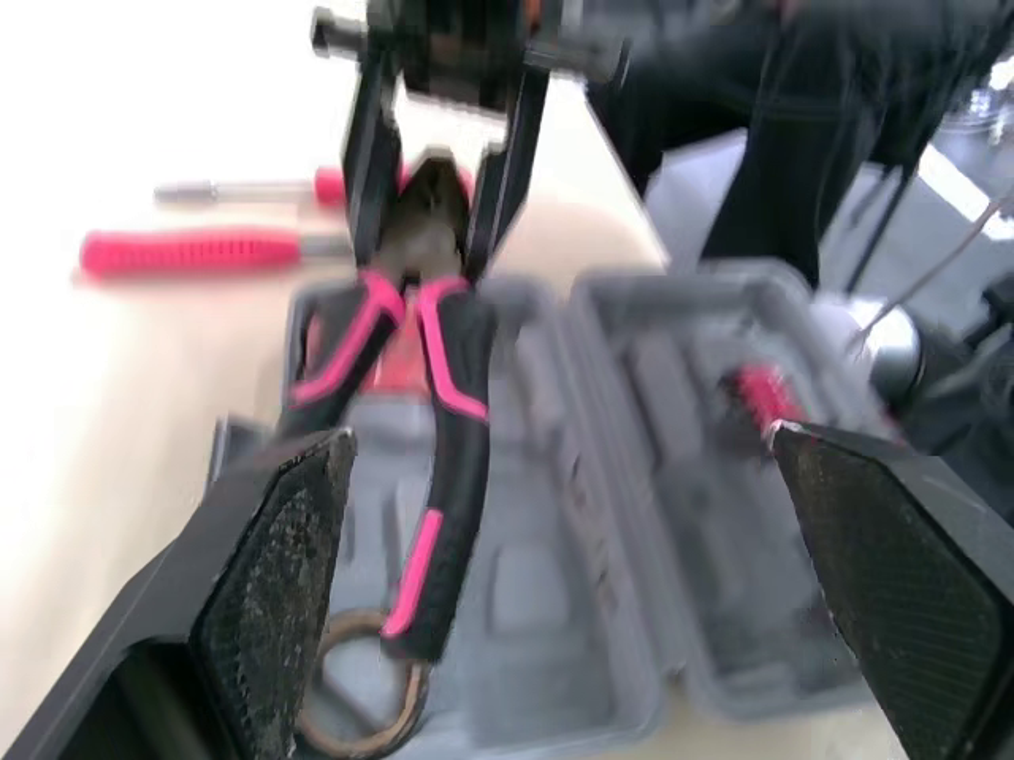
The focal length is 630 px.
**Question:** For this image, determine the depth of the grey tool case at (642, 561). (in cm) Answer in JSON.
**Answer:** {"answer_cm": 20.6}

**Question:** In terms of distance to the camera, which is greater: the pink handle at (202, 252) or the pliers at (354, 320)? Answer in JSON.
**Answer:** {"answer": "pink handle"}

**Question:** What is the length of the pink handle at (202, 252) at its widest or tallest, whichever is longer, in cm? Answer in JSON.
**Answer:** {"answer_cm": 10.4}

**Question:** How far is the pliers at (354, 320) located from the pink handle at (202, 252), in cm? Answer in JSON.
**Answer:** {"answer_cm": 18.5}

